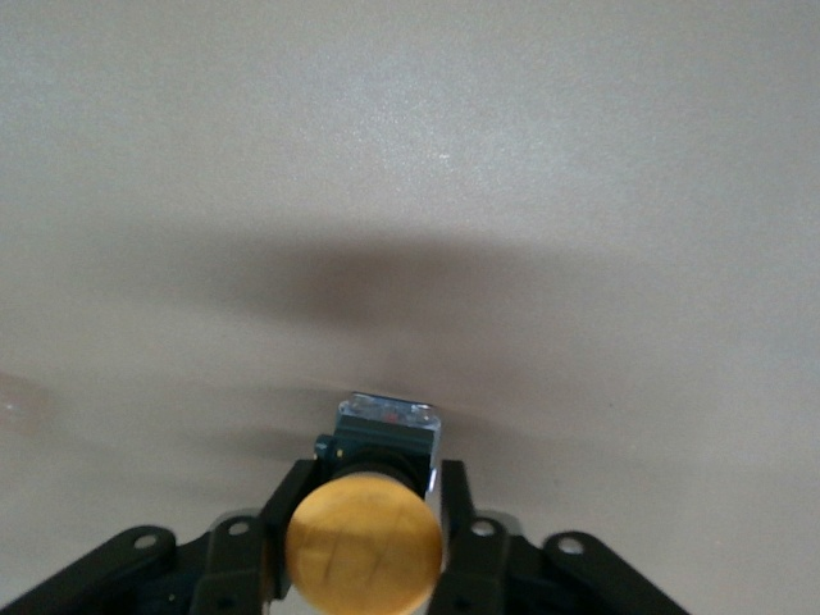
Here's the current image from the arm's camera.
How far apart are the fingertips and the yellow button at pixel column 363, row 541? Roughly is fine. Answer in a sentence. The yellow button at pixel column 363, row 541 is 46 mm away.
